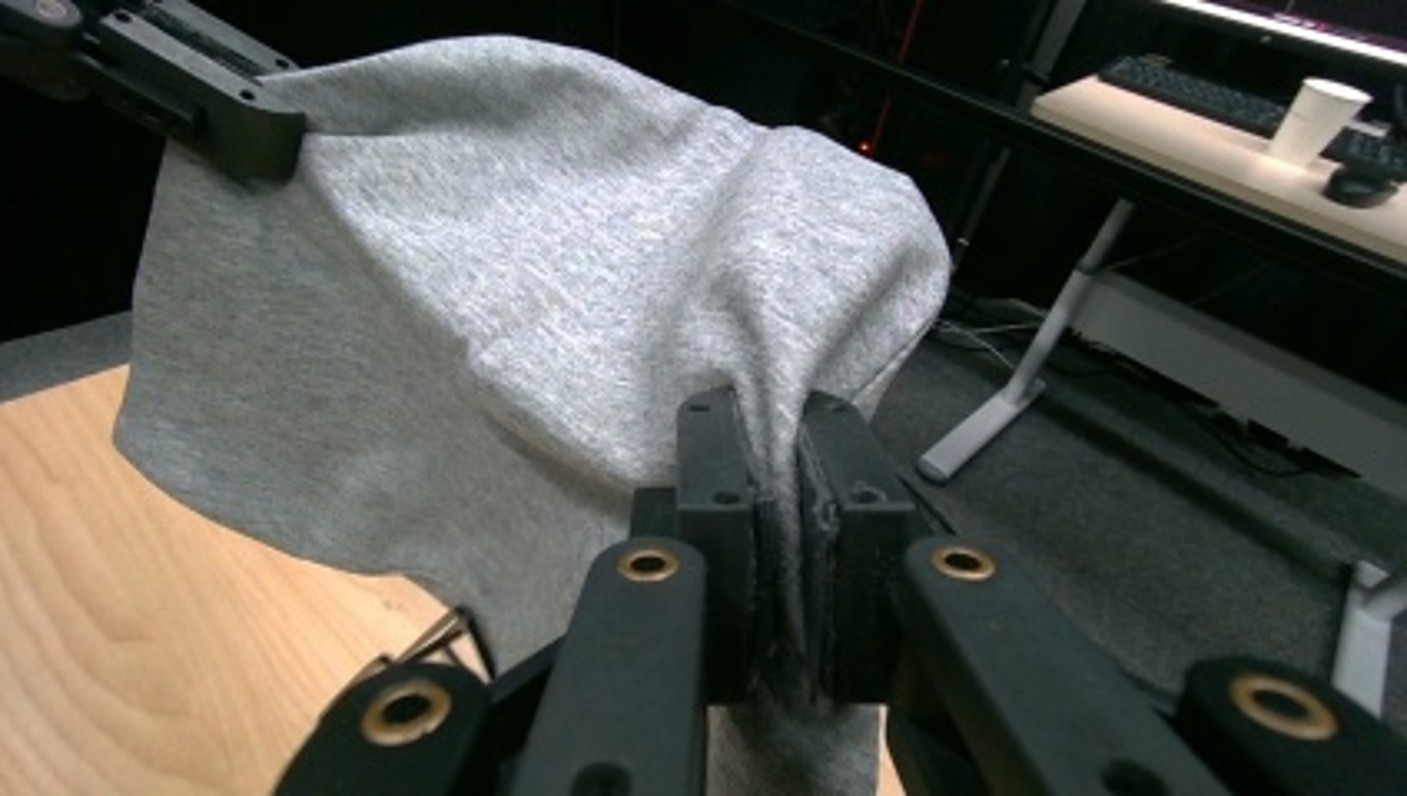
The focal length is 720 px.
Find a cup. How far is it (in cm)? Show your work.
Position in the image: (1319, 124)
Opposite edges: (1288, 108), (1335, 132)
Size in the image = √((1335 - 1288)² + (132 - 108)²) = 53 px
Physical size ≈ 6.6 cm
Depth = focal length · physical size / size in the image = 720 · 6.6 / 53 = 89.7 cm
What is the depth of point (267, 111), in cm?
16.2
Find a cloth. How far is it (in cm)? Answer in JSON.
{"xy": [502, 280], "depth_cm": 16.7}
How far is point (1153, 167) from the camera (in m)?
0.895
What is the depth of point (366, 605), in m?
0.393
